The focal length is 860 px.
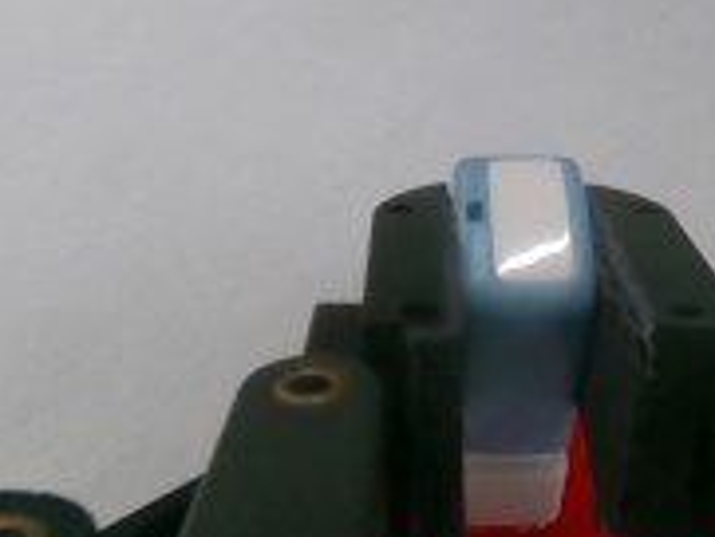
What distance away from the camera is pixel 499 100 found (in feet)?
0.667

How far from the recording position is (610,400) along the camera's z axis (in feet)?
0.289

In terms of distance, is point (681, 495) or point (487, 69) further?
point (487, 69)

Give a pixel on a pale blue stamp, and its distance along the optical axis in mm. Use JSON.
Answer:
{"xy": [515, 242], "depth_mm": 97}

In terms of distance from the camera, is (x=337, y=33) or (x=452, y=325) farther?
(x=337, y=33)

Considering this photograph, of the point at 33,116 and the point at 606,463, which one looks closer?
the point at 606,463

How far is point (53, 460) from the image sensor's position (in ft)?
0.488

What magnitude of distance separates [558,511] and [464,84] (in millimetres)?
118

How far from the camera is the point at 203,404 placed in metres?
0.154

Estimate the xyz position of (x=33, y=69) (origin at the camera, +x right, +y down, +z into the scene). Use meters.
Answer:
(-0.075, -0.046, 0.216)

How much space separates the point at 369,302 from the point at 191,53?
14.8cm

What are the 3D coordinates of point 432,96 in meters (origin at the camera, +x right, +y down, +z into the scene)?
(0.018, -0.040, 0.205)

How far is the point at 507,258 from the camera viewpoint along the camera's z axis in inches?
3.75

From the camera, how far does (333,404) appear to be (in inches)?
2.93

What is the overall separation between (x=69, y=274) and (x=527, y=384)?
0.352ft

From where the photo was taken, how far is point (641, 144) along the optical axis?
19.2cm

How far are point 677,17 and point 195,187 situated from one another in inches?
5.18

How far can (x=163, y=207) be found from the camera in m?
0.185
